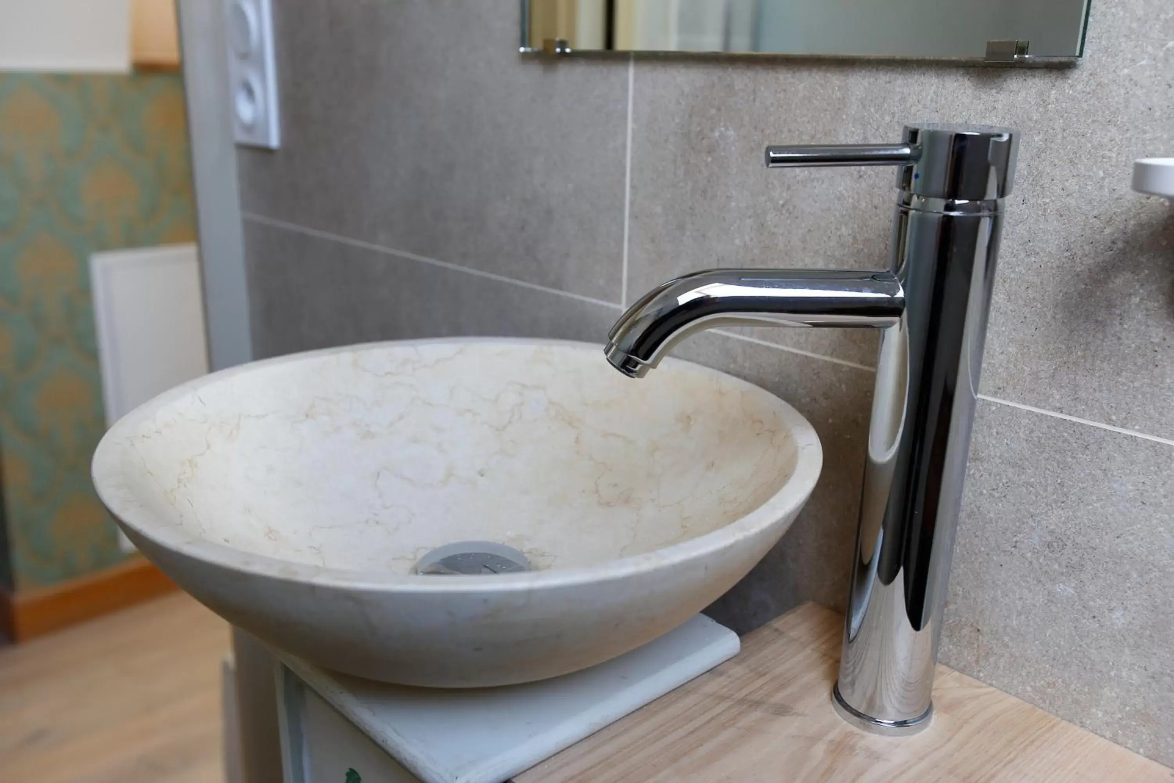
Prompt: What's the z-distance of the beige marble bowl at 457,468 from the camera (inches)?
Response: 39.0 in

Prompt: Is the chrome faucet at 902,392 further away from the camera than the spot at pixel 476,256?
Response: no

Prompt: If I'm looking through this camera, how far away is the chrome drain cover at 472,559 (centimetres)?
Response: 92.2 cm

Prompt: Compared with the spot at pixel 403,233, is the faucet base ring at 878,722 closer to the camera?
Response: yes

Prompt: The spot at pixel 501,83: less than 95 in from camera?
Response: yes

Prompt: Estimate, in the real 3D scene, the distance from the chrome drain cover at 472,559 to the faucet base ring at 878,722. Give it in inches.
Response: 9.9 in

